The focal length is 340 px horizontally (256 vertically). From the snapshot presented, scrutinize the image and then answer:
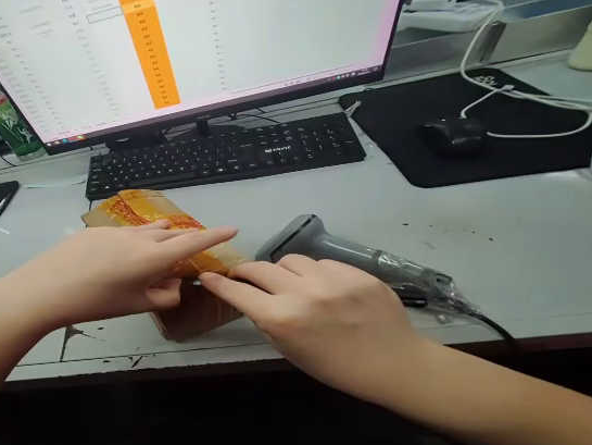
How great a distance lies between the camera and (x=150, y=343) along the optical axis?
12.64 inches

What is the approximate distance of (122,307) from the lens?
0.192 meters

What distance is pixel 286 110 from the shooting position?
0.740 metres

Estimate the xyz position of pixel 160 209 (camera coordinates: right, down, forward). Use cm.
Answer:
(-12.6, -1.9, 32.0)

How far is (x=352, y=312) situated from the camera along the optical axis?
0.206 meters

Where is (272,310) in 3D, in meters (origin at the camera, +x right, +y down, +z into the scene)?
(-0.012, 0.066, 0.199)

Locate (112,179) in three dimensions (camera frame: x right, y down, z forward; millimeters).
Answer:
(-304, -104, 545)

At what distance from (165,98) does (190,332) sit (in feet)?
1.485

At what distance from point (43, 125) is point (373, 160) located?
0.508 meters

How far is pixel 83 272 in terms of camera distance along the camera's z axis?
17.0 centimetres

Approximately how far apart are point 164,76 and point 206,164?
172 millimetres

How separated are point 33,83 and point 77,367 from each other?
506 millimetres

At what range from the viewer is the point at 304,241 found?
0.364 meters

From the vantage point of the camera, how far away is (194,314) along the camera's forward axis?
30.7cm

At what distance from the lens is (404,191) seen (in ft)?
1.748

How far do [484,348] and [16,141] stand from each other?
0.892 meters

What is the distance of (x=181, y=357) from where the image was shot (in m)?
0.314
